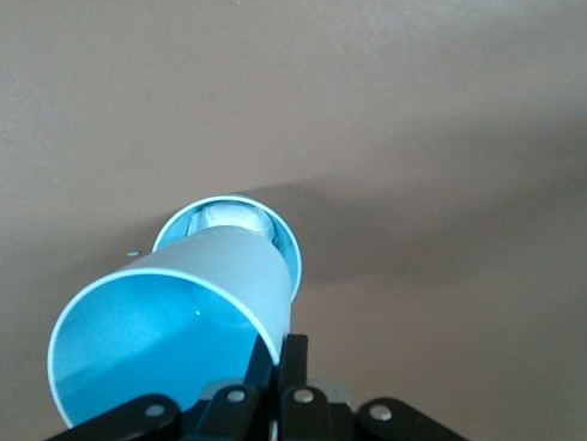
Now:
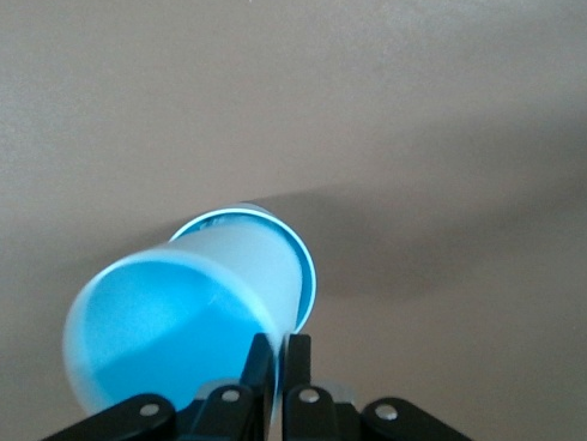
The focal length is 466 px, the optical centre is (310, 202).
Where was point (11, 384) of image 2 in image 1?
[12, 369]
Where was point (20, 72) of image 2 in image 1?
[20, 70]
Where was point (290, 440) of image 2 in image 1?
on the gripper
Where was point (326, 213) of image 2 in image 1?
[312, 203]
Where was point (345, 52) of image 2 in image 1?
[329, 50]
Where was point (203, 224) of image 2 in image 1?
[195, 214]
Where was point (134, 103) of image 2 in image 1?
[129, 100]
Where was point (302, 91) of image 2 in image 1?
[288, 88]
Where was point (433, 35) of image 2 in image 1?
[411, 34]
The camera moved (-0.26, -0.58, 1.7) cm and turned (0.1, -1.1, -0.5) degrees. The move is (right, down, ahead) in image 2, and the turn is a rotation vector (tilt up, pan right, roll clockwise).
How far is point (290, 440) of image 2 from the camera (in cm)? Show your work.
Same point in image 1: it moves with the camera, so can't triangulate
Estimated depth ≈ 9.7 cm
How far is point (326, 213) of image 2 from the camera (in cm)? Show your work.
Same point in image 1: (312, 203)
Lens distortion: small
With the camera's turn undone = (312, 203) rotated by (-0.1, 1.1, 0.5) degrees = (321, 204)
Disparity in y = 204 - 213 = -9 px, too small to triangulate
Estimated depth ≈ 30.3 cm
